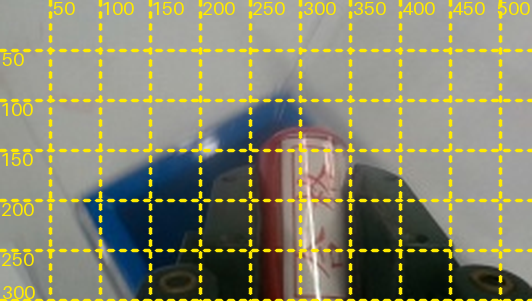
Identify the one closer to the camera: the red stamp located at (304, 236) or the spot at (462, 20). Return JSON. {"estimate": "red stamp located at (304, 236)"}
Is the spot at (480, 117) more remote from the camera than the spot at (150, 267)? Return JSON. {"estimate": true}
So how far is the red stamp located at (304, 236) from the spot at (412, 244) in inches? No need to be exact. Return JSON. {"estimate_in": 1}
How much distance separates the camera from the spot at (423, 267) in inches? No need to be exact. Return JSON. {"estimate_in": 3}
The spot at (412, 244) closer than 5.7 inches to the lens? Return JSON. {"estimate": true}
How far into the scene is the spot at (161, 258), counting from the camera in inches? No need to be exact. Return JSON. {"estimate_in": 6}
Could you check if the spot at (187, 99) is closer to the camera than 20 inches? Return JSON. {"estimate": true}
